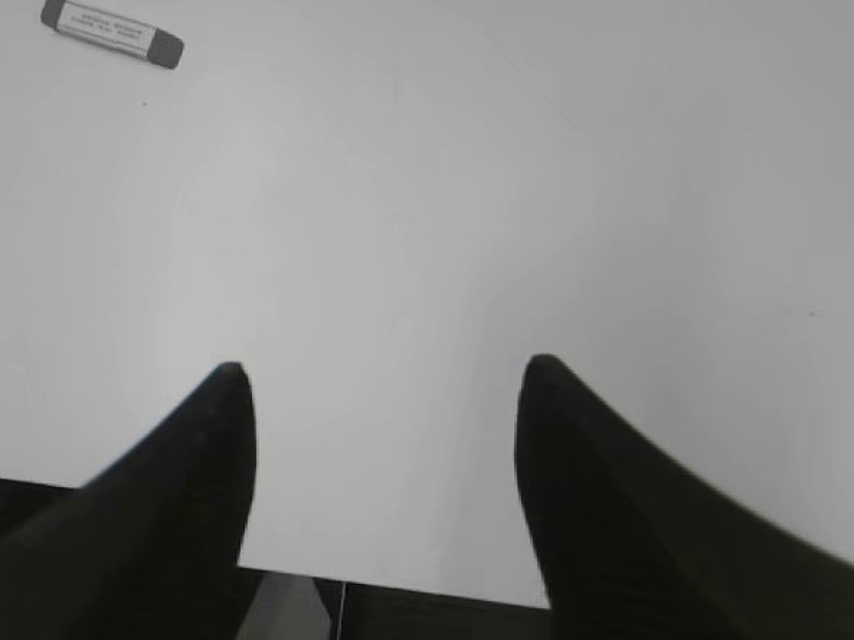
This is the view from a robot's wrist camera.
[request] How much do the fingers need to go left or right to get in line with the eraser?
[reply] Left: 137 millimetres.
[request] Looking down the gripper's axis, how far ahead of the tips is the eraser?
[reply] Around 257 millimetres.
